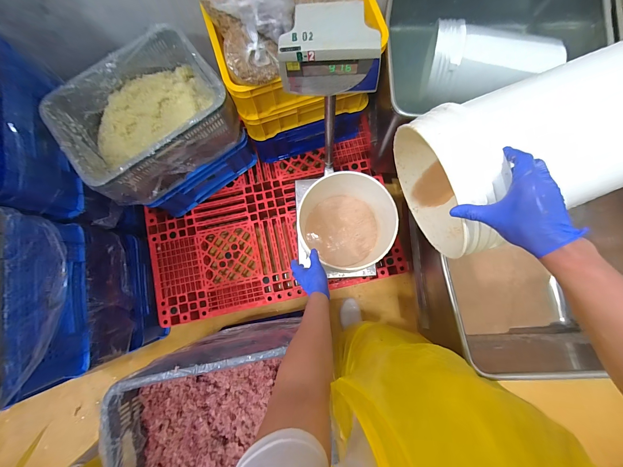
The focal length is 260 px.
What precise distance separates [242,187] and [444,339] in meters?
1.046

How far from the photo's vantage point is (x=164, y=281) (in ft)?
4.004

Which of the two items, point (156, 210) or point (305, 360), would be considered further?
point (156, 210)

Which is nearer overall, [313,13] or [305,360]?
[305,360]

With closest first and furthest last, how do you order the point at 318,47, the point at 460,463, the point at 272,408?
the point at 460,463 < the point at 272,408 < the point at 318,47

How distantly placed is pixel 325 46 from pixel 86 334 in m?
1.063

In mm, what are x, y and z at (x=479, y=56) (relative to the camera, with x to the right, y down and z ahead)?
(524, -553, 820)

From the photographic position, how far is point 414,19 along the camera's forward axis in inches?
36.72

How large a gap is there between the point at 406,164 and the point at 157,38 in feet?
2.939

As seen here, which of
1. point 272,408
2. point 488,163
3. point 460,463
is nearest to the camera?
point 460,463

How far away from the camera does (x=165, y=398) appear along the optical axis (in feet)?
2.320

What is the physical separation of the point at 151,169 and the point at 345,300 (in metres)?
1.011

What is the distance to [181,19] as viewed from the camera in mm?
998

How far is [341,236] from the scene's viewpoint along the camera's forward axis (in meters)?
0.945

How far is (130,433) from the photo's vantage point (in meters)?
0.623

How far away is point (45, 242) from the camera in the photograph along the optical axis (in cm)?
76.7

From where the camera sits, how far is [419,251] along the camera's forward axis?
984mm

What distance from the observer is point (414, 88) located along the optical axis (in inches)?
40.25

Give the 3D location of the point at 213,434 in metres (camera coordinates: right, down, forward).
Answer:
(-0.266, 0.546, 0.715)

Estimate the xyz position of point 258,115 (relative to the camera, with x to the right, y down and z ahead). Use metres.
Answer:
(-0.182, -0.406, 0.900)

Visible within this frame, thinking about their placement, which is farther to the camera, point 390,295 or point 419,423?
point 390,295

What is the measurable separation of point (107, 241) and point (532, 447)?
4.132ft

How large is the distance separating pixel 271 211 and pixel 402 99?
73.9 centimetres
